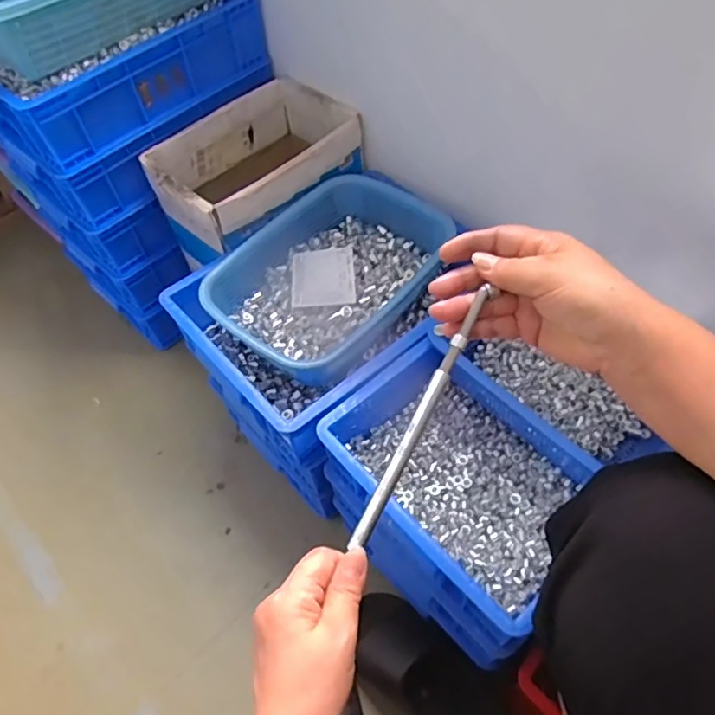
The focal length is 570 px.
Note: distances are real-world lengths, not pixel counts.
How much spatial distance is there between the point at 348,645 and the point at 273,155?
916mm

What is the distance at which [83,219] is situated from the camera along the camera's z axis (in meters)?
0.90

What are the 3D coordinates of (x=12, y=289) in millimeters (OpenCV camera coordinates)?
(-805, -159, 1319)

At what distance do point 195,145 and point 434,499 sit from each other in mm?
665

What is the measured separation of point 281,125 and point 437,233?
15.73 inches

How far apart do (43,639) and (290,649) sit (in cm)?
69.6

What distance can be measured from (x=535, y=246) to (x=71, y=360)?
103.1 centimetres

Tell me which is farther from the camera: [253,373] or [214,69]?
[214,69]

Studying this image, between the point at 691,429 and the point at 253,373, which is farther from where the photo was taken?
the point at 253,373

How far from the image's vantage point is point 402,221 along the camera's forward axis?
2.879ft

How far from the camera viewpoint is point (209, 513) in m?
0.94

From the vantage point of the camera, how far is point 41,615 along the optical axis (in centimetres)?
85.5

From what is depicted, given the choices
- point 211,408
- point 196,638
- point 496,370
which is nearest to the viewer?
point 496,370

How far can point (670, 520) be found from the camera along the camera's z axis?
0.34m

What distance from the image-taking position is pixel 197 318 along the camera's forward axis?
77.9 cm

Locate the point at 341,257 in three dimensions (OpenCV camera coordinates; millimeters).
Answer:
(-24, -149, 840)

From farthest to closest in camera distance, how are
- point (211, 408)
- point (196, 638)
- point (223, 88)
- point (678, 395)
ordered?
point (211, 408)
point (223, 88)
point (196, 638)
point (678, 395)

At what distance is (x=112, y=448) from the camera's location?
40.21 inches

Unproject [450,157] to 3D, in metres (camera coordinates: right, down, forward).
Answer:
(0.136, -0.291, 0.826)

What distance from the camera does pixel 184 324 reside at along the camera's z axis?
76.2 cm

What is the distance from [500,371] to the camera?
2.434 ft

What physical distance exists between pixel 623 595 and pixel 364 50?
0.77 metres

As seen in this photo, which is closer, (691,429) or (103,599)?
(691,429)
